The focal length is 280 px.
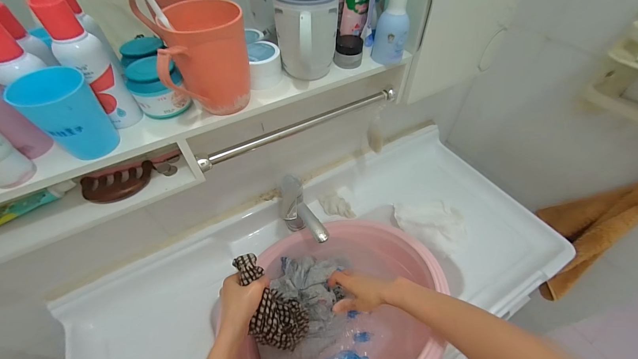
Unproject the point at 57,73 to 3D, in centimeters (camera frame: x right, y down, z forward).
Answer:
(-26.3, -10.6, 27.6)

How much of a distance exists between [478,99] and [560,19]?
10.18 inches

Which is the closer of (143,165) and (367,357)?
(143,165)

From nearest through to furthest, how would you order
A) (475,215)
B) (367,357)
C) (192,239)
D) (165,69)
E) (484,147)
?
(165,69), (367,357), (192,239), (475,215), (484,147)

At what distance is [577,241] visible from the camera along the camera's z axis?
0.66 meters

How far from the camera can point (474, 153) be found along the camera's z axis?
891 mm

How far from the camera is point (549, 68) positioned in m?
0.65

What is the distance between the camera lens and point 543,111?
68.9cm

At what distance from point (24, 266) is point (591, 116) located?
1265 millimetres

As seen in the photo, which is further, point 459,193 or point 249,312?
point 459,193

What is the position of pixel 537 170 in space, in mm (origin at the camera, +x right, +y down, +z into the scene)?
(589, -25, 744)

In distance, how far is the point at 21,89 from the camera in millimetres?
255

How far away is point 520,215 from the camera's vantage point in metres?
0.67

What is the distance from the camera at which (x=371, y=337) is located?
1.774ft

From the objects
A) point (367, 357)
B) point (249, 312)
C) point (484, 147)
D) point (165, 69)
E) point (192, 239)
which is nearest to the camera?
point (165, 69)

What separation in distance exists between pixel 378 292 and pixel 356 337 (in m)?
0.18

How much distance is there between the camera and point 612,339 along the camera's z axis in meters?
1.06

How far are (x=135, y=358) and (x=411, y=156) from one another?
2.752 feet

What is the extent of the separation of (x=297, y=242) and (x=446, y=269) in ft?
1.17

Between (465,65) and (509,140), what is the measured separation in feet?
1.14

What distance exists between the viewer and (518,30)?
67.6 cm

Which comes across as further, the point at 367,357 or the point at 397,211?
the point at 397,211

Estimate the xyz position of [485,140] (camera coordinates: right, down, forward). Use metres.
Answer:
(0.514, -0.122, 0.851)
